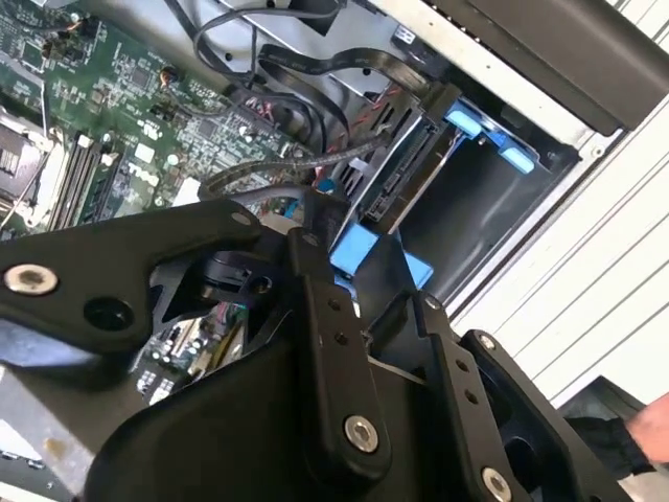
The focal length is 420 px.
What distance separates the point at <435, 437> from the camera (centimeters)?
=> Measured from the camera, the point at <435, 437> is 8.1 centimeters away.
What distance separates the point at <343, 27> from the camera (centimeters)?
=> Measured from the camera, the point at <343, 27> is 22.0 centimeters away.
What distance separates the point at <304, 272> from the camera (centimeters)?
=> Measured from the camera, the point at <304, 272> is 10.5 centimeters away.
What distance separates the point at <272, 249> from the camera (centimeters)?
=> Measured from the camera, the point at <272, 249> is 11.5 centimeters away.
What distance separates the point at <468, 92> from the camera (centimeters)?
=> Measured from the camera, the point at <468, 92> is 18.3 centimeters away.
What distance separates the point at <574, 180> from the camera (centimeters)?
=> Measured from the camera, the point at <574, 180> is 18.2 centimeters away.
